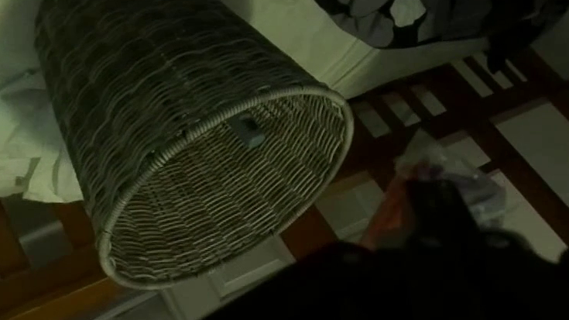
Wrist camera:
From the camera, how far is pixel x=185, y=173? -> That's 68.7 cm.
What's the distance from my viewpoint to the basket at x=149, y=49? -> Roughly 48.1 cm from the viewpoint.
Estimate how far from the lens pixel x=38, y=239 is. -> 83.4 cm.
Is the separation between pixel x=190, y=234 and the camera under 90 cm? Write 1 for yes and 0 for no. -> 1
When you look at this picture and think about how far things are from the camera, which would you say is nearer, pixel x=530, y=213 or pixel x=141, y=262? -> Pixel x=141, y=262 is the nearer one.
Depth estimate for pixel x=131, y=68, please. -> 47.1 cm from the camera.
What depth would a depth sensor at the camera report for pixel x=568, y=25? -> Maybe 149.0 cm.
